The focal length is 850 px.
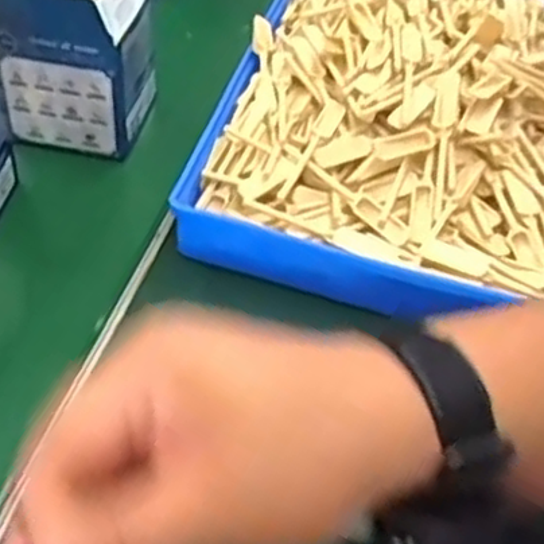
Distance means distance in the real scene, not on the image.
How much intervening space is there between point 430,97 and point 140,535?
1.106ft

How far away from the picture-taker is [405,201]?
1.606ft

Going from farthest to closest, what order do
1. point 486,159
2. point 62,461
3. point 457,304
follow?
point 486,159 > point 457,304 > point 62,461

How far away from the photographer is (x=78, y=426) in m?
0.26

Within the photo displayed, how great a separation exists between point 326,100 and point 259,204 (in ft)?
0.31

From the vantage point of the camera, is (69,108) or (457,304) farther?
(69,108)

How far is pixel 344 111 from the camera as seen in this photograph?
519 millimetres

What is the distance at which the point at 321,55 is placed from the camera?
0.53 metres

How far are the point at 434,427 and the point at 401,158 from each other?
244mm

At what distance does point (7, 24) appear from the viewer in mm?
482

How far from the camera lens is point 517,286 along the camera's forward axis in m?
0.45

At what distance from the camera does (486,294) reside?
1.453ft

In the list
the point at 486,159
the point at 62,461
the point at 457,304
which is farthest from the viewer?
the point at 486,159

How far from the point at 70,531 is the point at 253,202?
259 mm

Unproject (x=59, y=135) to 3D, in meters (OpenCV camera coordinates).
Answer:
(-0.139, -0.089, 0.540)

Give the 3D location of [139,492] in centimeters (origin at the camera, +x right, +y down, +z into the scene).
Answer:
(-4.0, 6.5, 25.6)

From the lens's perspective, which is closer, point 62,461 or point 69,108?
point 62,461

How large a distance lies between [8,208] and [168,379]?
0.975 ft

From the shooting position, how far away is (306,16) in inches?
22.31

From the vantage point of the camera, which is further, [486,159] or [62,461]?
[486,159]

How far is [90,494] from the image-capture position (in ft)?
0.83

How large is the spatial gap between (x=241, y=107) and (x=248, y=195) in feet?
0.24

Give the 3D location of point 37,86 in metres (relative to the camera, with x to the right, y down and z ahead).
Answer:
(-0.147, -0.116, 0.514)
